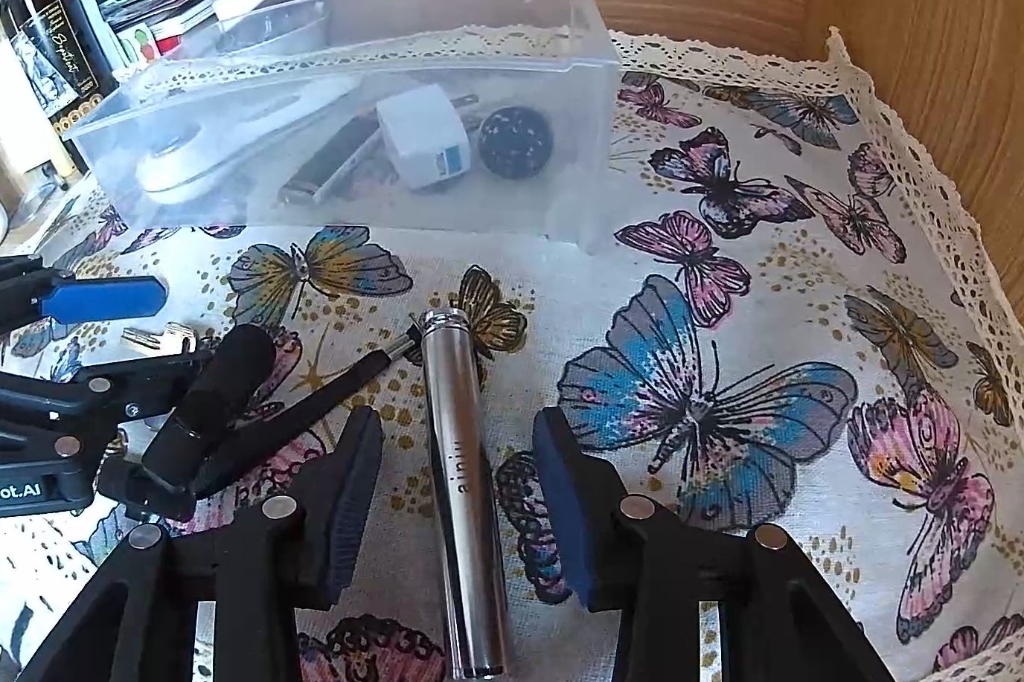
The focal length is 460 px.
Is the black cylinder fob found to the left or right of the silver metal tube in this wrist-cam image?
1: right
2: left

2: left

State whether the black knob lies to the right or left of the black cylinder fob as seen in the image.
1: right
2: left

1: right

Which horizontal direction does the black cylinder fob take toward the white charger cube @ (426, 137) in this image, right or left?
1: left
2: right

2: right

